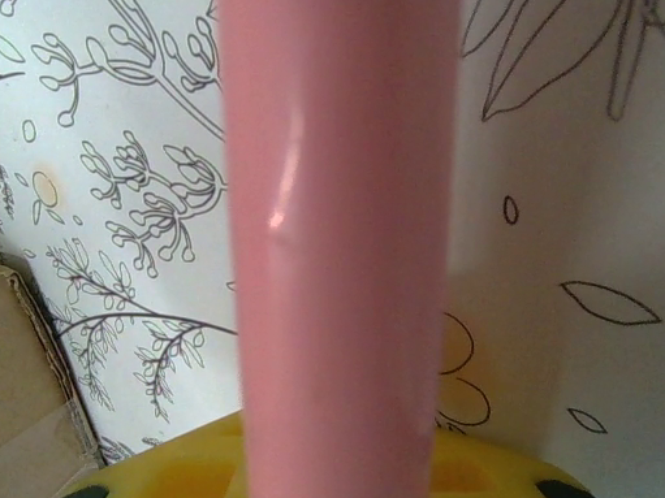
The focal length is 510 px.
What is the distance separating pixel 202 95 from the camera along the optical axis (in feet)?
0.25

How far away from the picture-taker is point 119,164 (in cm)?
9.5

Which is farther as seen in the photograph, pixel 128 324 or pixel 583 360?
pixel 128 324

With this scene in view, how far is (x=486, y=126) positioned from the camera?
2.24 inches

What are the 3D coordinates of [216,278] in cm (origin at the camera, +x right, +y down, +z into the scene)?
(-2.2, 0.6, 9.4)

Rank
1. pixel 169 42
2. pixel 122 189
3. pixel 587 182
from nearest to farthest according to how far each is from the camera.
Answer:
1. pixel 587 182
2. pixel 169 42
3. pixel 122 189

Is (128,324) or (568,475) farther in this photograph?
(128,324)

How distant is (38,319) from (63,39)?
84 mm

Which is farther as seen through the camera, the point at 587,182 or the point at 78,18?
the point at 78,18

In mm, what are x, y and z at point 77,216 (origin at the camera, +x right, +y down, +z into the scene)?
(-57, -7, 112)

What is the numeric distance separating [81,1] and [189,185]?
36mm

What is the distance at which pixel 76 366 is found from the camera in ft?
0.48

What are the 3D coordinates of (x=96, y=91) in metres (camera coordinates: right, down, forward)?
(-0.043, -0.029, 0.090)

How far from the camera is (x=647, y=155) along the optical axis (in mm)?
50

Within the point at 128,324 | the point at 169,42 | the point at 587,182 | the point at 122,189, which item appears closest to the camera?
the point at 587,182

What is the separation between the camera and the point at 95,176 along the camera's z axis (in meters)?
0.10

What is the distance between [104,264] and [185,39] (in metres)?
0.06

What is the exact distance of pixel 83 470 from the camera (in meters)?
0.16

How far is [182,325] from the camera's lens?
4.22 inches

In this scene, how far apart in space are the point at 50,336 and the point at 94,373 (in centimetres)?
1.7

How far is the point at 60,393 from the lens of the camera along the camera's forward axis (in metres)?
0.15

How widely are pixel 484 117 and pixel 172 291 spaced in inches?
2.85

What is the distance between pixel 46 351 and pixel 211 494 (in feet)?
0.32
